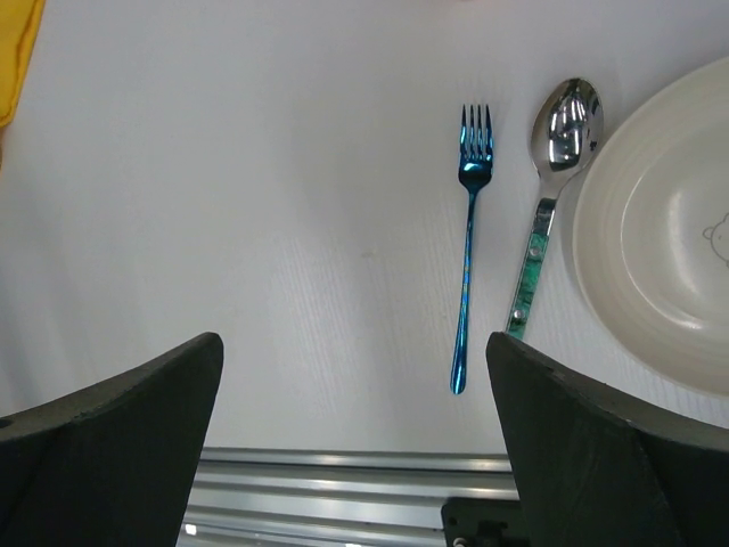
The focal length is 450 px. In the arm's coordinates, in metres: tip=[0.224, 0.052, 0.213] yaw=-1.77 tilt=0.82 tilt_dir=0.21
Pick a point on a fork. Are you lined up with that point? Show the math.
Fork: pixel (467, 251)
Going straight down, the gripper lands at: (461, 270)
Error right in the image ≈ 0.005 m
Error up in the image ≈ 0.015 m
Image right, in the arm's axes = (cos(yaw), sin(yaw)) = (cos(-1.77), sin(-1.77)) = (-0.198, -0.980)
Image up, in the arm's axes = (-sin(yaw), cos(yaw)) = (0.980, -0.198)
Move = error right * image right + error up * image up = 0.005 * (-0.198, -0.980) + 0.015 * (0.980, -0.198) = (0.014, -0.008) m
Goal = tip + move = (0.224, 0.052) + (0.014, -0.008) = (0.238, 0.044) m
Distance to move = sqrt(0.014^2 + (-0.008)^2) = 0.016 m
Lined up (within 0.02 m)? 0.016 < 0.02, so yes
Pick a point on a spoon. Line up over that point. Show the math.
Spoon: pixel (548, 194)
Going straight down, the gripper lands at: (461, 270)
Error right in the image ≈ 0.058 m
Error up in the image ≈ 0.056 m
Image right, in the arm's axes = (cos(yaw), sin(yaw)) = (cos(-1.77), sin(-1.77)) = (-0.198, -0.980)
Image up, in the arm's axes = (-sin(yaw), cos(yaw)) = (0.980, -0.198)
Move = error right * image right + error up * image up = 0.058 * (-0.198, -0.980) + 0.056 * (0.980, -0.198) = (0.043, -0.068) m
Goal = tip + move = (0.224, 0.052) + (0.043, -0.068) = (0.267, -0.016) m
Distance to move = sqrt(0.043^2 + (-0.068)^2) = 0.080 m
Lined up already (within 0.02 m)? 0.080 >= 0.02, so no
